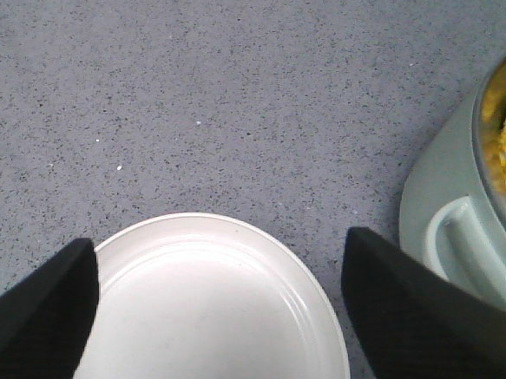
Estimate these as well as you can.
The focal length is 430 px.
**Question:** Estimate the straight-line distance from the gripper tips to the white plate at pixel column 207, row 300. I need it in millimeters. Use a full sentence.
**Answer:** The white plate at pixel column 207, row 300 sits 200 mm from the gripper's fingertips.

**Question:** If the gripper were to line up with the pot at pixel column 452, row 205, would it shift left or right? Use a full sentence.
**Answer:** The lateral correction needed for the pot at pixel column 452, row 205 is to the right.

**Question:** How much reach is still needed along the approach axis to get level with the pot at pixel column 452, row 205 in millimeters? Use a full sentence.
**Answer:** The forward offset of the pot at pixel column 452, row 205 from the gripper's fingertips along the tool axis is 89 mm.

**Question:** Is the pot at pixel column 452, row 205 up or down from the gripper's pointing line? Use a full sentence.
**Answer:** For pointing at the pot at pixel column 452, row 205, the required vertical shift in the gripper's frame is down.

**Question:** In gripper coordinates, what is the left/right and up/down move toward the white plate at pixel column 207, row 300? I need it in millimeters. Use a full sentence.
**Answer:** The sideways and vertical offset from the gripper's axis to the white plate at pixel column 207, row 300 is 4 mm to the left and 138 mm down.

